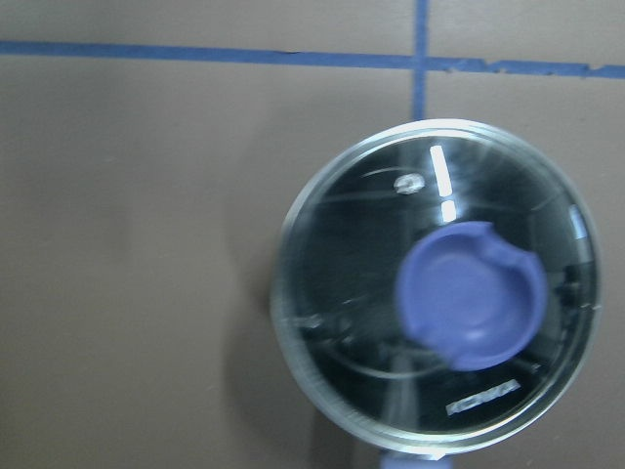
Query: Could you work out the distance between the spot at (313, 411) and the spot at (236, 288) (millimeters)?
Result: About 106 millimeters
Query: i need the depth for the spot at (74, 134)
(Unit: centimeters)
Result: About 32.8 centimeters
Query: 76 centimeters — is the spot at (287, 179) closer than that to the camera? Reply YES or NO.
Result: YES
